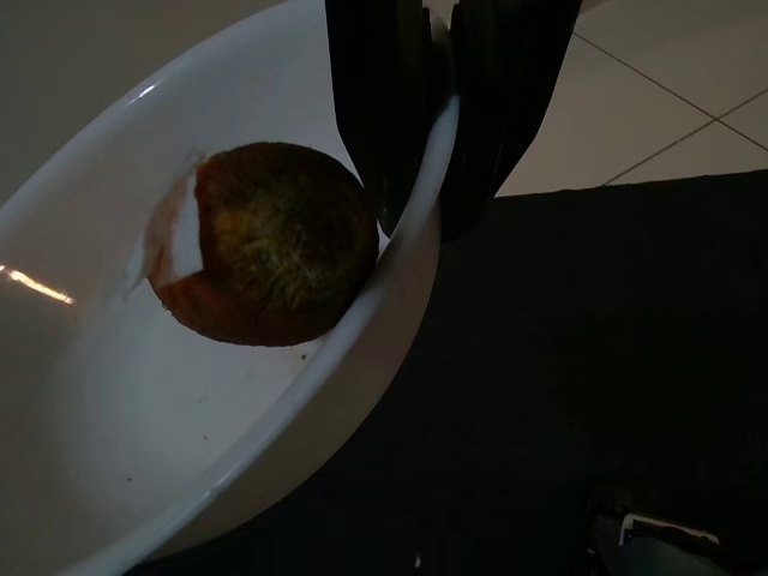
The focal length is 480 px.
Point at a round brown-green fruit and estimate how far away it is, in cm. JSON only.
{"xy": [289, 234], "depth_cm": 7.0}
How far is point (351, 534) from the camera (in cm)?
44.3
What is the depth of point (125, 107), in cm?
17.4
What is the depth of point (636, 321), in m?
0.448
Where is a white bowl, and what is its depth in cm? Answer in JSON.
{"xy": [145, 429], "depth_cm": 13.9}
